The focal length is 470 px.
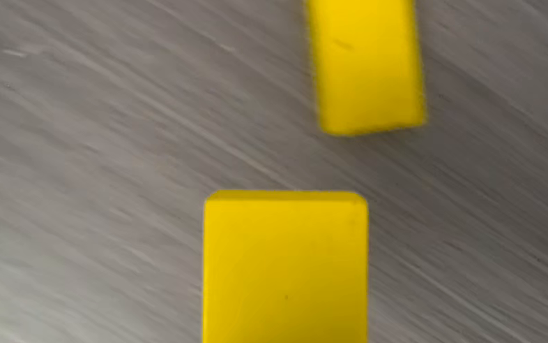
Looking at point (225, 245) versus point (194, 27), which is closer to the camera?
point (225, 245)

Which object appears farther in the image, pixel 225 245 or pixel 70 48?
pixel 70 48

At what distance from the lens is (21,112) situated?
152 mm

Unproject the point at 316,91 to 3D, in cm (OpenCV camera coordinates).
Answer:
(1.5, -2.6, 15.8)

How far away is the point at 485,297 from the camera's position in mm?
168

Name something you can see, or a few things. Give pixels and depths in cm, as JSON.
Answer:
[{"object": "yellow block", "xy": [284, 277], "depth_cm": 8.1}]

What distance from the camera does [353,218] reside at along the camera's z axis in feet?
0.264

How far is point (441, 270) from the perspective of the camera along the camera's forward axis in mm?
166

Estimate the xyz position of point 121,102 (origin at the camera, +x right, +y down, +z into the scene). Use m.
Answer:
(-0.050, -0.022, 0.154)

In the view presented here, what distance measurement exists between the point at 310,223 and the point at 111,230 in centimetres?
9.7

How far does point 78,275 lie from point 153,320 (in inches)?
1.09

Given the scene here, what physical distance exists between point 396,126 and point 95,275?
0.350 ft

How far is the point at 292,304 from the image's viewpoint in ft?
0.267

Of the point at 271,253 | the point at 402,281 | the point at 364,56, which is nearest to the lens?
the point at 271,253

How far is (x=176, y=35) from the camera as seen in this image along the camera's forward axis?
15.4 cm

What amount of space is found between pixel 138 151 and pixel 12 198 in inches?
1.62

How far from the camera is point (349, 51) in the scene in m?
0.143

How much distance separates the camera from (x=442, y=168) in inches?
6.42
